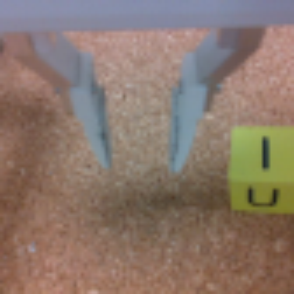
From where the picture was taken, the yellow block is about 18.2 centimetres away.
